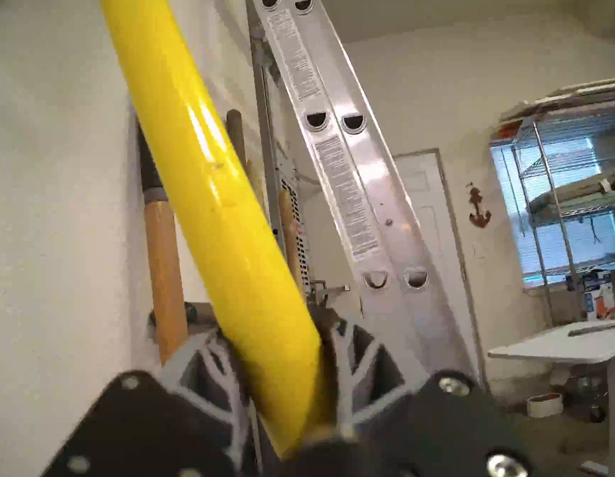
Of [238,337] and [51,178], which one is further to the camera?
[51,178]

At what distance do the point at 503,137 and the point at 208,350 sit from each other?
321.8cm

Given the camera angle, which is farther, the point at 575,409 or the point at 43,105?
the point at 575,409

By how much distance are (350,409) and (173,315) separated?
1.130ft

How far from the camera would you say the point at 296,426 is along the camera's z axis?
3.81 inches

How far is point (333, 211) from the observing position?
1.902 feet

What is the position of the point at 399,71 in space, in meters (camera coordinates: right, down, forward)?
(0.869, -1.559, 3.087)

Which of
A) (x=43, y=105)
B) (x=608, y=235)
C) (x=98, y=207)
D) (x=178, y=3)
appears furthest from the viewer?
(x=608, y=235)

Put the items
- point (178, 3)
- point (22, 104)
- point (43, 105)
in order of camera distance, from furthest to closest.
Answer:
point (178, 3) → point (43, 105) → point (22, 104)

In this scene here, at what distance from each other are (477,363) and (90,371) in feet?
9.966

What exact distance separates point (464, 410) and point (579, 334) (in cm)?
168.3

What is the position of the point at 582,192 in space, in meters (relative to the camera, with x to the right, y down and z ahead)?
(1.926, -0.307, 2.204)

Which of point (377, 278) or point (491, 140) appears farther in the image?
point (491, 140)

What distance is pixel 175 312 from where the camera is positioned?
37.9cm

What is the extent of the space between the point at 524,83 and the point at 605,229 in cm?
143.4

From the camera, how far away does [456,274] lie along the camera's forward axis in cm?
279.6

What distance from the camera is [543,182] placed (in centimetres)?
263.3

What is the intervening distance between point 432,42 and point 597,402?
127.55 inches

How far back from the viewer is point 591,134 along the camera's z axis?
251.6 centimetres

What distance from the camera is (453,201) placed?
9.423ft

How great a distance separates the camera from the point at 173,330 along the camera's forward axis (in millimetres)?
373

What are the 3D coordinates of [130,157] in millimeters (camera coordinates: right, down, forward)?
(-233, -106, 427)

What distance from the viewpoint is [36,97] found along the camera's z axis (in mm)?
281
